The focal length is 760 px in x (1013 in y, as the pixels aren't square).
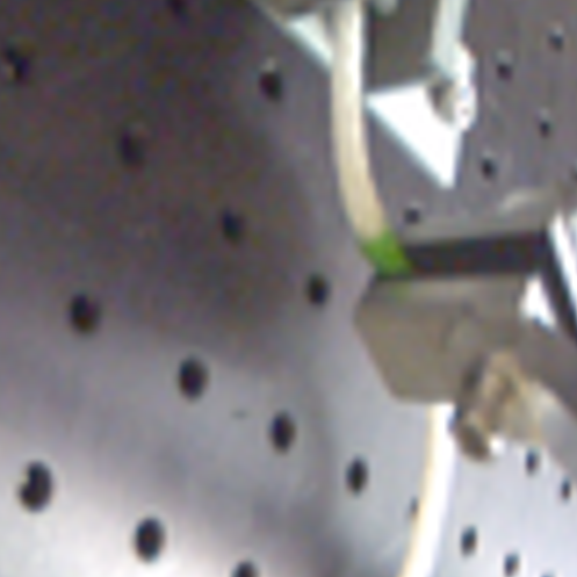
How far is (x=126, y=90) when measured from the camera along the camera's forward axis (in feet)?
0.444

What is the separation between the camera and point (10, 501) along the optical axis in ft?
0.399

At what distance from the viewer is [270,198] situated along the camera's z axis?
0.157 metres

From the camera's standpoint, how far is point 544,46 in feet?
0.745

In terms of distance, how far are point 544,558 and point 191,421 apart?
141 millimetres

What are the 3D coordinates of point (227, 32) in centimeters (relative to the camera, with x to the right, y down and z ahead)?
(-1.2, -3.9, 14.9)

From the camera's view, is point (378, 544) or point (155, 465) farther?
point (378, 544)

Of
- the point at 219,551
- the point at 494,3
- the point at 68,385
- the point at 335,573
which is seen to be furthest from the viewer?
the point at 494,3

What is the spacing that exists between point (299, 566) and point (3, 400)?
7.3 cm

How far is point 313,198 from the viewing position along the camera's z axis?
16.5 centimetres

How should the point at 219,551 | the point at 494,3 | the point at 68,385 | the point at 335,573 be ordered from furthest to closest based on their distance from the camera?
1. the point at 494,3
2. the point at 335,573
3. the point at 219,551
4. the point at 68,385

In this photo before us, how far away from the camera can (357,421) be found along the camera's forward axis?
174 millimetres

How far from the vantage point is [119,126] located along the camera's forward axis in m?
0.135

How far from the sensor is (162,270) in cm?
14.1

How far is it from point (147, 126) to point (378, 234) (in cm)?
5.4

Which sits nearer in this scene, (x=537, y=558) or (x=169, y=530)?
(x=169, y=530)

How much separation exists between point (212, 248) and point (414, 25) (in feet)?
0.182

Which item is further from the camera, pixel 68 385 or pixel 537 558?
pixel 537 558

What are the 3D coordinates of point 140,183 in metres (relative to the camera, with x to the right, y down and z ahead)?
(-0.027, -0.015, 0.138)

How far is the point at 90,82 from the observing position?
0.429 feet

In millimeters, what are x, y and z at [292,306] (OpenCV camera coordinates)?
(1, 3, 161)

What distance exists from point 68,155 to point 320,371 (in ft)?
0.220

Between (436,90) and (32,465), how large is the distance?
4.67 inches
